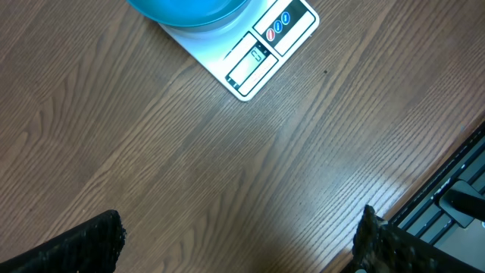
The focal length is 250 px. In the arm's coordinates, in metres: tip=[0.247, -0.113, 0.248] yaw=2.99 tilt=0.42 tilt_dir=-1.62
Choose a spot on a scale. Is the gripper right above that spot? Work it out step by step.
Scale: pixel (243, 49)
Spot straight below the gripper: (251, 154)
Gap right in the image ~ -0.011 m
Gap up in the image ~ 0.141 m
Image right, in the arm's axes = (cos(yaw), sin(yaw)) = (cos(2.99), sin(2.99)) = (-0.989, 0.151)
Image up, in the arm's axes = (-sin(yaw), cos(yaw)) = (-0.151, -0.989)
Move = gap right * image right + gap up * image up = -0.011 * (-0.989, 0.151) + 0.141 * (-0.151, -0.989) = (-0.010, -0.141) m
Target = tip + move = (0.247, -0.113) + (-0.010, -0.141) = (0.237, -0.254) m
Length of the move = sqrt((-0.010)**2 + (-0.141)**2) = 0.141 m
Lined up (within 0.02 m)? 0.141 >= 0.02, so no
